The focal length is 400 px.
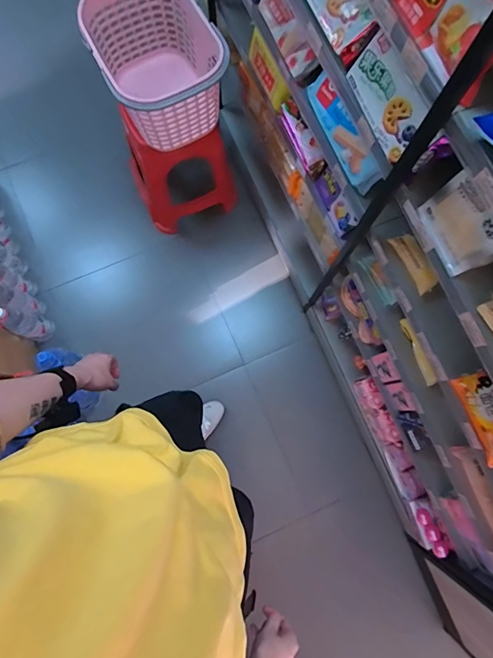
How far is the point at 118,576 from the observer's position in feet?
0.962

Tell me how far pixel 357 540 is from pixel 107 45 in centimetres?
203.8

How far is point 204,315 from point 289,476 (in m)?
0.771

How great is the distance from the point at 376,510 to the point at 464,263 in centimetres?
137.0

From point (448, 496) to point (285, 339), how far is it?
773 millimetres

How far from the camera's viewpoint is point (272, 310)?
1.640 metres

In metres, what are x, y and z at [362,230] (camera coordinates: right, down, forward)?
(0.254, -0.215, 0.866)

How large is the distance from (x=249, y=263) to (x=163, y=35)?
816 millimetres

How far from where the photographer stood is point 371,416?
137.3cm

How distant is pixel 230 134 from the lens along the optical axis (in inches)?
64.60

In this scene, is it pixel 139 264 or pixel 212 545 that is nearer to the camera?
pixel 212 545

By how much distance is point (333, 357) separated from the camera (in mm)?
1552

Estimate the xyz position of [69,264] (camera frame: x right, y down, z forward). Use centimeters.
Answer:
(-74.6, -26.9, 166.6)

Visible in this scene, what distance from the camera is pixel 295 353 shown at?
1625 millimetres

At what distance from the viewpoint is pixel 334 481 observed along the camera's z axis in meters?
1.644

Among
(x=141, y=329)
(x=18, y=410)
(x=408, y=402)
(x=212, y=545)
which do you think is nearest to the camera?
(x=212, y=545)

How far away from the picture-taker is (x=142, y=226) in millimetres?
1659

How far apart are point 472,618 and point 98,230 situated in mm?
1919

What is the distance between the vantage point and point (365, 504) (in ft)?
5.580

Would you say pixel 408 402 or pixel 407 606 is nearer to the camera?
pixel 408 402

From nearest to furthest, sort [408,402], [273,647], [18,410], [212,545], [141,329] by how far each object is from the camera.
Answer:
[212,545], [18,410], [273,647], [408,402], [141,329]

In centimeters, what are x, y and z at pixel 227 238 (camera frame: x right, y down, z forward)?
(-8.0, -38.5, 168.2)

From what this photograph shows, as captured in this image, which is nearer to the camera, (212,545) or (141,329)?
(212,545)
